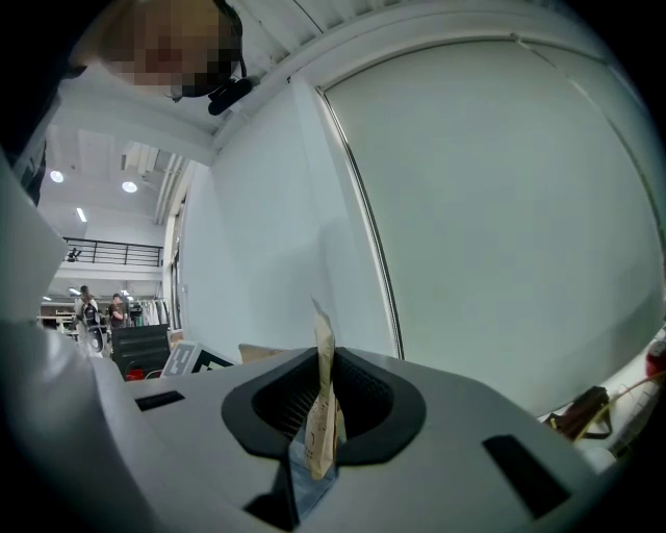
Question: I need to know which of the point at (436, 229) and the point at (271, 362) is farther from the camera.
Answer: point at (436, 229)

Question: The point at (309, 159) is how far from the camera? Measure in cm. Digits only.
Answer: 50.7

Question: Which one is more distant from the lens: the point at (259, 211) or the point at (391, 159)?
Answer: point at (259, 211)

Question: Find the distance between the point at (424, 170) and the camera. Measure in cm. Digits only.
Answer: 47.5

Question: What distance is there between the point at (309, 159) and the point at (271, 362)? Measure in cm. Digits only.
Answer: 62.5

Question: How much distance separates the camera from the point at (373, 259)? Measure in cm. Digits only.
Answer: 48.9

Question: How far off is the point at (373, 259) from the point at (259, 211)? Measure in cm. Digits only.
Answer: 58.6

